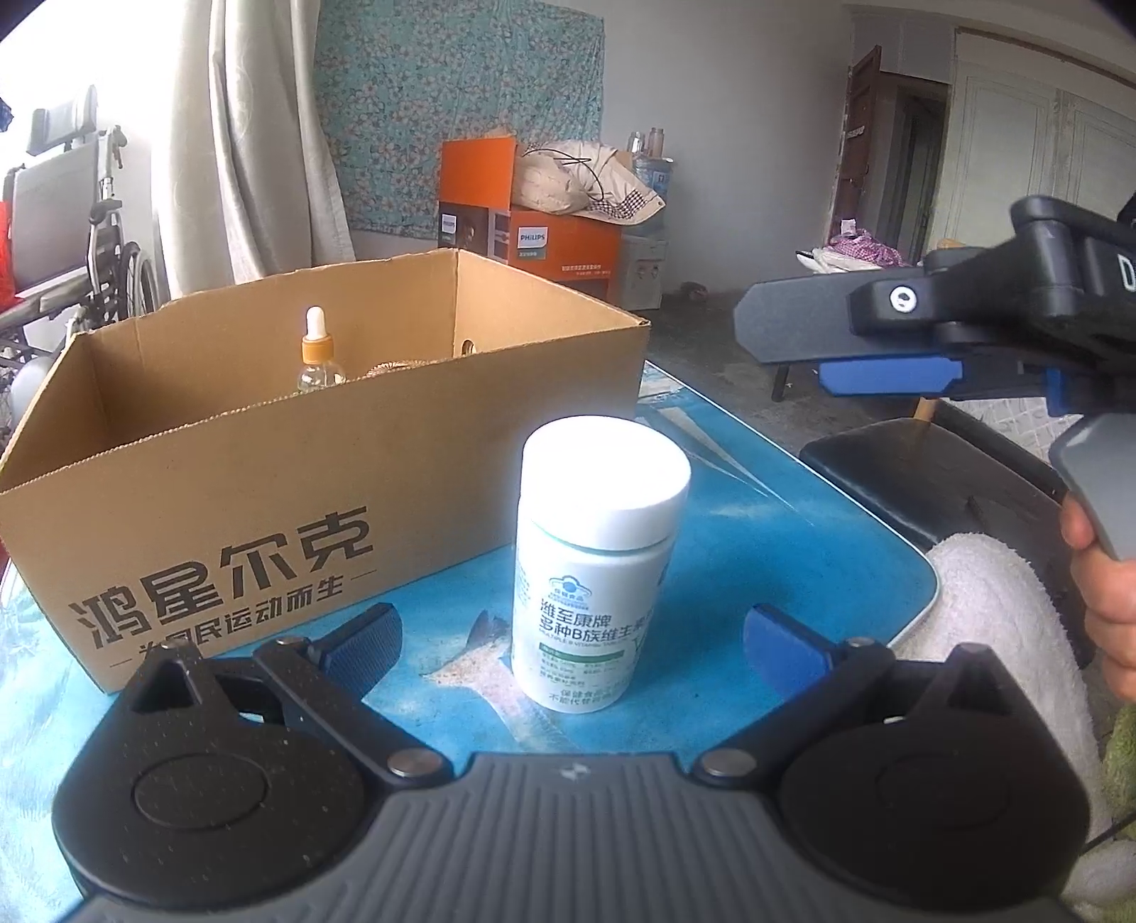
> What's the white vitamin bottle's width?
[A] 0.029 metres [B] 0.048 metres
B
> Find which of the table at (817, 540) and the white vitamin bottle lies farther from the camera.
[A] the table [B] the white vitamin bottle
A
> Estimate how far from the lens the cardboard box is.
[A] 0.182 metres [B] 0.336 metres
A
